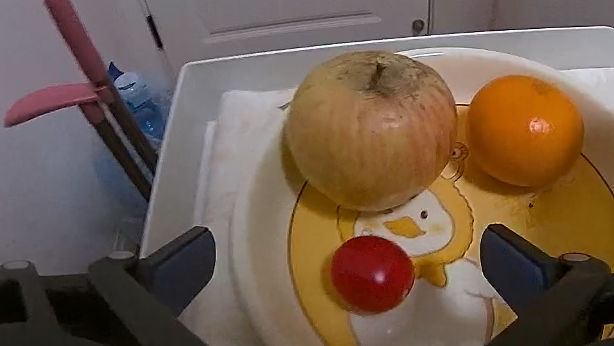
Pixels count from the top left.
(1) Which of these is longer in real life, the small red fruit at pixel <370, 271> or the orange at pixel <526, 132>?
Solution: the orange
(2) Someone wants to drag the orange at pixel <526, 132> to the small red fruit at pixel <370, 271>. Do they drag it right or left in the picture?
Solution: left
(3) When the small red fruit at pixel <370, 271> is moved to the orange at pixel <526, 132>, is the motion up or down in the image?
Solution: up
